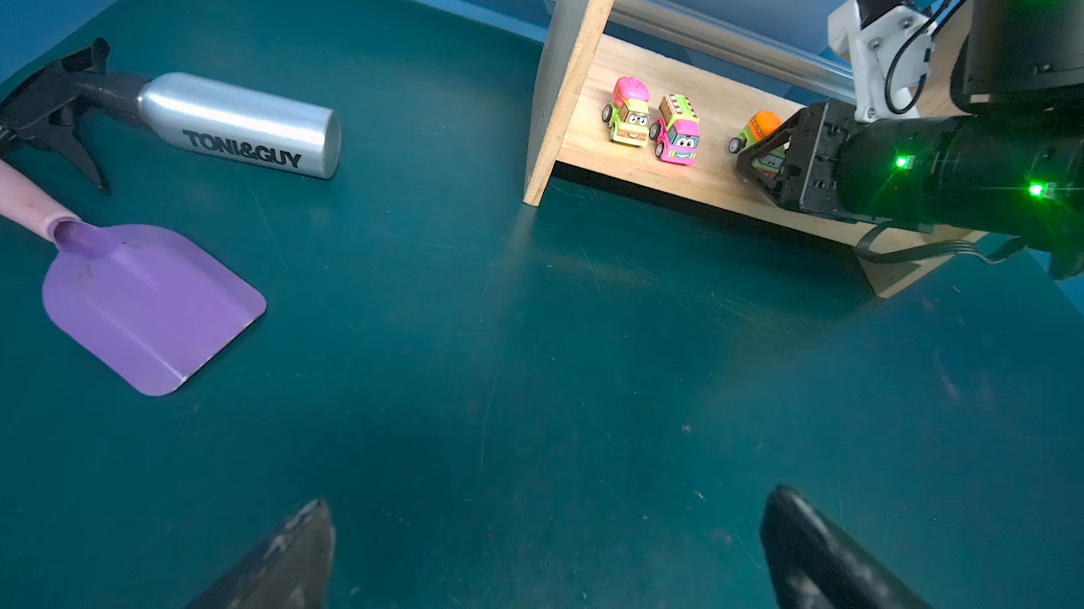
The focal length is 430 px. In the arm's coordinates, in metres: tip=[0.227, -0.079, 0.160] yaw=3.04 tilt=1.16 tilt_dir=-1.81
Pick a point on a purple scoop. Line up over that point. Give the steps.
Purple scoop: pixel (139, 294)
Going straight down, the gripper lands at: (446, 580)
Gap right in the picture ≈ -0.174 m
Gap up in the picture ≈ 0.110 m
Picture right, in the arm's axes = (cos(yaw), sin(yaw)) = (cos(3.04), sin(3.04)) = (-0.995, 0.101)
Picture up, in the arm's axes = (-sin(yaw), cos(yaw)) = (-0.101, -0.995)
Move = gap right * picture right + gap up * picture up = -0.174 * (-0.995, 0.101) + 0.110 * (-0.101, -0.995) = (0.162, -0.127) m
Goal = tip + move = (0.227, -0.079) + (0.162, -0.127) = (0.389, -0.206) m
Distance to move = sqrt(0.162^2 + (-0.127)^2) = 0.206 m
Lined up already (within 0.02 m)? 0.206 >= 0.02, so no
